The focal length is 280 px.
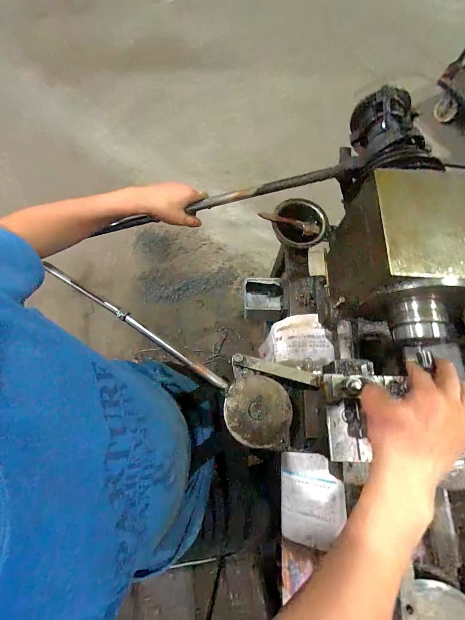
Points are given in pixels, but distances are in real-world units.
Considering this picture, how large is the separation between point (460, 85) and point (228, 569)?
2.84 metres

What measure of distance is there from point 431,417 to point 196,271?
1.36 m

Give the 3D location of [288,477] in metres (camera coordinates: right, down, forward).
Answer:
(0.108, 0.321, 0.527)

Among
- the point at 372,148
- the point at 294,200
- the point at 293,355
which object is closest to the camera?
the point at 372,148

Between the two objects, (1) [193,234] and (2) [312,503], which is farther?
(1) [193,234]

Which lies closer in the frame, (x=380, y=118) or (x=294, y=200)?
(x=380, y=118)

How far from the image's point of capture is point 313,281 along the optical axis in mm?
662

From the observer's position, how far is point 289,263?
27.27 inches

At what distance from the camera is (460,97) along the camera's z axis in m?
1.87

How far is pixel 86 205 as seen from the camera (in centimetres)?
41.9

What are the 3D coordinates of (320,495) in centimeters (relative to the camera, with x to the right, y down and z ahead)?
(15.8, 33.2, 49.5)

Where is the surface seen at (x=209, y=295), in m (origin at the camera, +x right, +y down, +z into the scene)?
(-0.118, -0.075, 1.439)

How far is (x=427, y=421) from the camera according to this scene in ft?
0.78

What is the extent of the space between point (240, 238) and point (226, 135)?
52.1 cm

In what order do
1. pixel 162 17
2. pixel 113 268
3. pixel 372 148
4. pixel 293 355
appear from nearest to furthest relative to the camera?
1. pixel 162 17
2. pixel 372 148
3. pixel 293 355
4. pixel 113 268

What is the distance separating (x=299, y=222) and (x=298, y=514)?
0.61 metres

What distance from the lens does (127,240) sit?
4.839 feet

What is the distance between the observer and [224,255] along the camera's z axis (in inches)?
59.54

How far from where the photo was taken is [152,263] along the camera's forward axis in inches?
59.13

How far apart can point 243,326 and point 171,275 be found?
499 millimetres

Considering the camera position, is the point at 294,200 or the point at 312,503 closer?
the point at 312,503

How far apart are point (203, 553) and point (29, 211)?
0.65 meters

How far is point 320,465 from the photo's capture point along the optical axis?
0.51 meters
